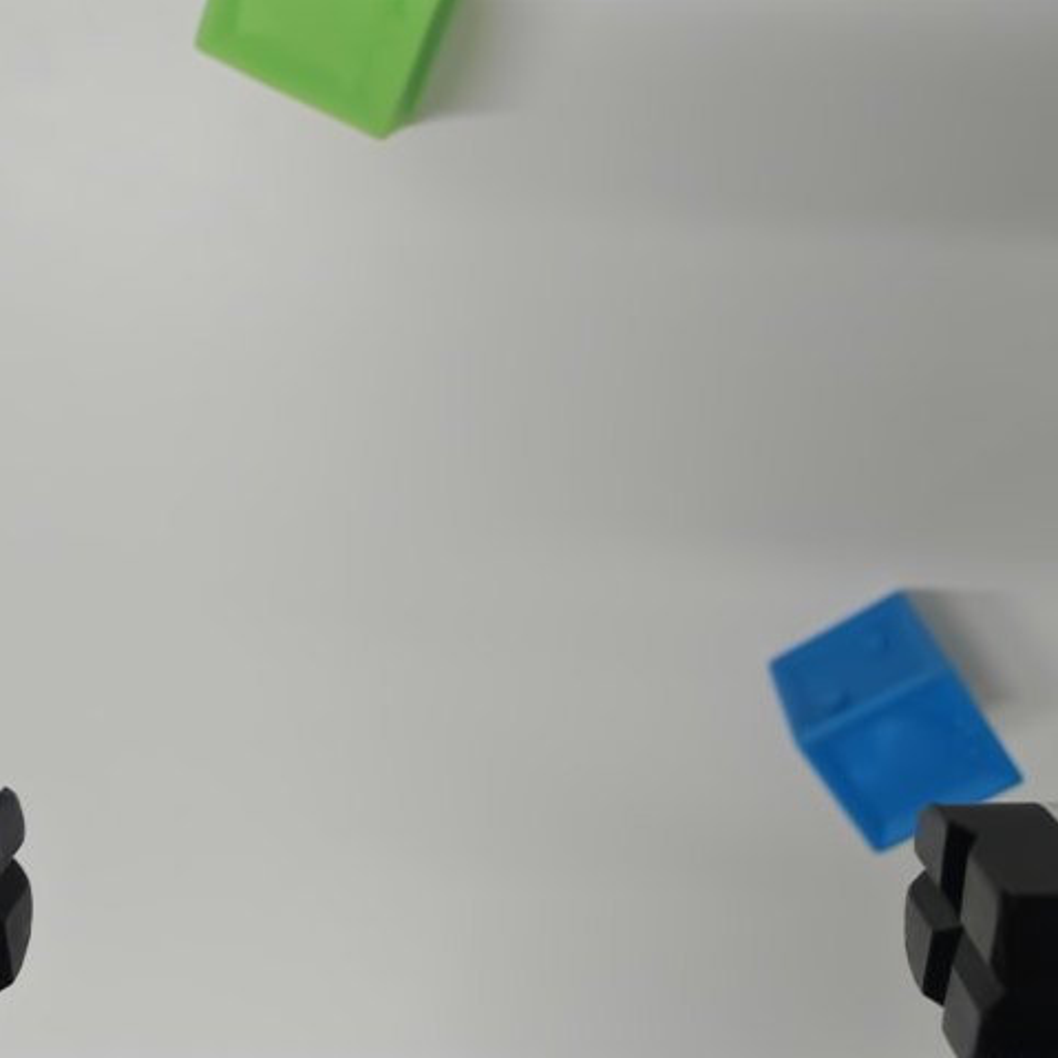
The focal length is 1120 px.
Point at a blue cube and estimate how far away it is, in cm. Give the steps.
Location: (891, 716)
Edges: (813, 770), (965, 680)
Span in the image = √((965 - 813)² + (770 - 680)²) = 177 px
Physical span ≈ 5.6 cm
Depth = focal length × physical span / span in the image = 1120 × 5.6 / 177 = 35.4 cm
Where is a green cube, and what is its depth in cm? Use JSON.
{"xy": [332, 54], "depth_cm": 29.1}
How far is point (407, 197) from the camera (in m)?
0.353
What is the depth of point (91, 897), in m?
0.467
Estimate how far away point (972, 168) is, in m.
0.343
